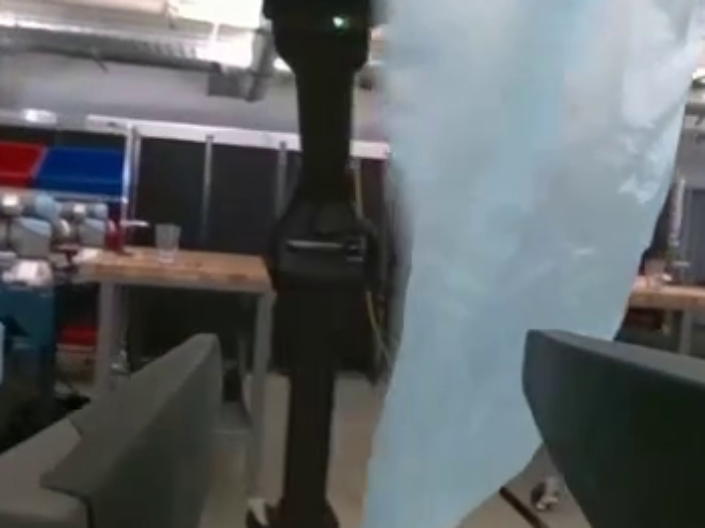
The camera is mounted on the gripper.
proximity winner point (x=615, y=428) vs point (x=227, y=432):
point (x=615, y=428)
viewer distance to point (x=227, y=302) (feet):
10.5
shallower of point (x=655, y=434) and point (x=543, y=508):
point (x=655, y=434)
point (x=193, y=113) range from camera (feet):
16.9
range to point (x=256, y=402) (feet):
9.4
